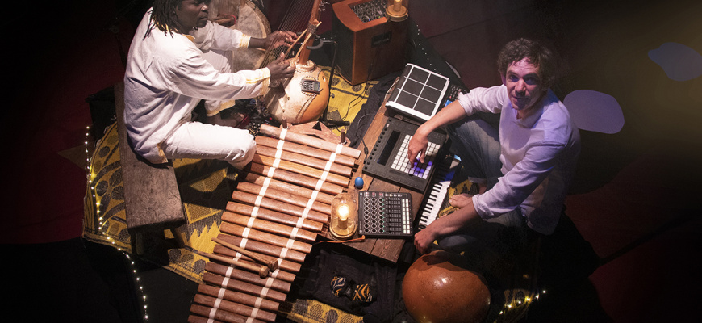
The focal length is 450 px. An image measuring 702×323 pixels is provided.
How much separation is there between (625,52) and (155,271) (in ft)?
13.9

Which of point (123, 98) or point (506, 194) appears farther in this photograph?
point (123, 98)

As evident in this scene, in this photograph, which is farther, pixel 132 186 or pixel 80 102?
pixel 80 102

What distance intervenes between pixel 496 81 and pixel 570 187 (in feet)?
4.73

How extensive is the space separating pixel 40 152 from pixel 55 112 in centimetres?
46

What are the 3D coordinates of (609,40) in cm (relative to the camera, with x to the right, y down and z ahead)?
(203, -95, 355)

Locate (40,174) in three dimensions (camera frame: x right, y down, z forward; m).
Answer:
(-3.05, 0.12, 4.45)

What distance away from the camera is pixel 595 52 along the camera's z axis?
3.57 metres

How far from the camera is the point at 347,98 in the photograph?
495cm

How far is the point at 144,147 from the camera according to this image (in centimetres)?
368

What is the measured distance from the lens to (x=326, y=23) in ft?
18.3

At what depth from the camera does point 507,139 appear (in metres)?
3.10

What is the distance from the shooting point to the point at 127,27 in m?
5.20

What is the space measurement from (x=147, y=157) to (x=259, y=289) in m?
1.45

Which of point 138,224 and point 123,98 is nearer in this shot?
point 138,224

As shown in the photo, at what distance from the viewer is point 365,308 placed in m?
3.73

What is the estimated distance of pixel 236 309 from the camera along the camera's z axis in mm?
3316

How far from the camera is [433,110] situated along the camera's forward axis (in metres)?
3.94

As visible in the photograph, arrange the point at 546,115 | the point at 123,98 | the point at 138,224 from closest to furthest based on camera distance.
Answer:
the point at 546,115
the point at 138,224
the point at 123,98

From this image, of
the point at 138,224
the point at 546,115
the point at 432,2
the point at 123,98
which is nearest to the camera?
the point at 546,115

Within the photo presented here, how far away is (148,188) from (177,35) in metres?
1.23

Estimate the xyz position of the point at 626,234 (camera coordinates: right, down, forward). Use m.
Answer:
(2.15, 0.57, 3.53)

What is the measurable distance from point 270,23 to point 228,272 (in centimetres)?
302
